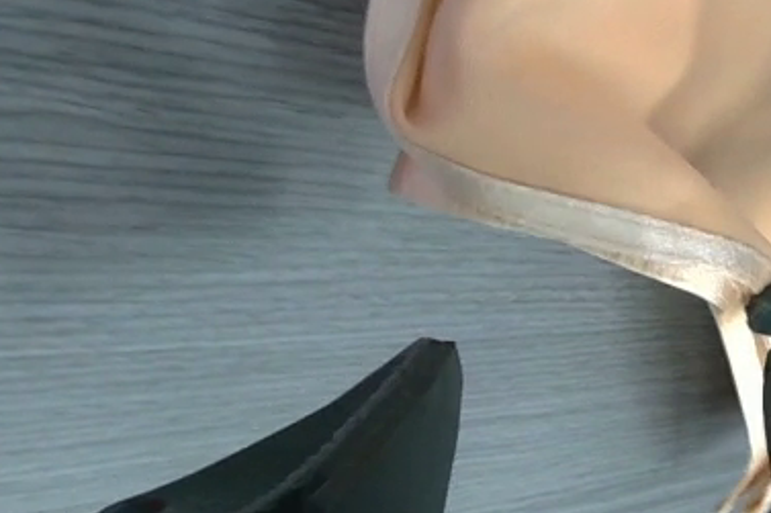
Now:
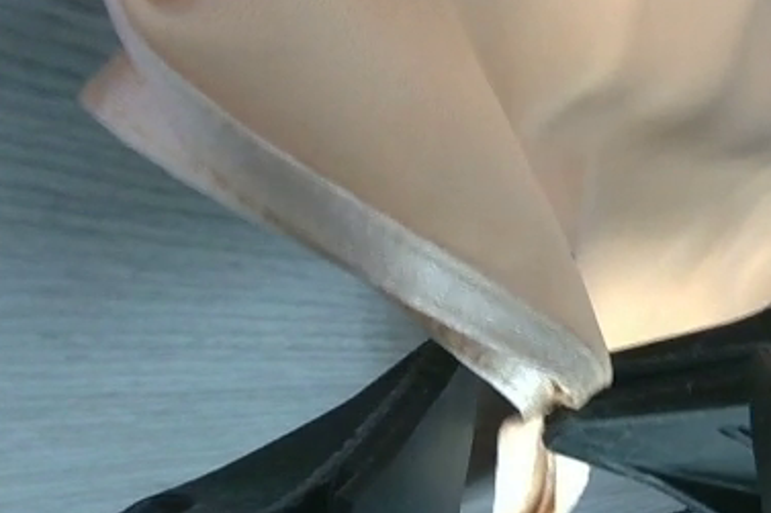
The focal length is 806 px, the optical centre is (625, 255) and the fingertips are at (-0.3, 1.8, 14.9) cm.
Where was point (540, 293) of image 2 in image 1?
[695, 217]
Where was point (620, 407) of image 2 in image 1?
out of view
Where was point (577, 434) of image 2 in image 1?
[769, 314]
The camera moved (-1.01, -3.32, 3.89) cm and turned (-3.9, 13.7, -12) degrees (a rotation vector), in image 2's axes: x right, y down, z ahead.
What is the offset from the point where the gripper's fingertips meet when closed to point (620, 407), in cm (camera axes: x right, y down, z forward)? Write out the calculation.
Same point in image 1: out of view, so can't triangulate
Depth by eye ≈ 15.8 cm
Right of the camera = (x − centre x) × depth / focal length = (620 − 625) × 15.8 / 806 = -0.1 cm
Down from the camera = (y − centre y) × depth / focal length = (407 − 255) × 15.8 / 806 = 3.0 cm
From the fingertips = (right, down, depth) − fingertips = (-0.1, 3.0, 15.8) − (-0.3, 1.8, 14.9) = (0.2, 1.2, 0.9) cm
Between the fingers? maybe
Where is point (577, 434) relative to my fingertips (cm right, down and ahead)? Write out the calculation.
Same point in image 1: (769, 314)
Lens distortion: small
With the camera's turn undone = (769, 314) rotated by (3.9, -13.7, 12) degrees = (566, 267)
Parallax in y = 267 − 434 = -167 px
Pixels from centre = 267 − 255 = 12 px
Depth = (focal length × move down − pixels from centre × move ahead) / parallax = (806 × (-3.32) − 12 × 3.89) / (-167) = (-2675.92 − 46.68) / (-167) = -2722.6 / (-167) = 16.3 cm
Right of the camera = (x − centre x) × depth / focal length = (577 − 625) × 16.3 / 806 = -1.0 cm
Down from the camera = (y − centre y) × depth / focal length = (434 − 255) × 16.3 / 806 = 3.6 cm
From the fingertips = (right, down, depth) − fingertips = (-1.0, 3.6, 16.3) − (-0.3, 1.8, 14.9) = (-0.7, 1.8, 1.4) cm
Between the fingers? no
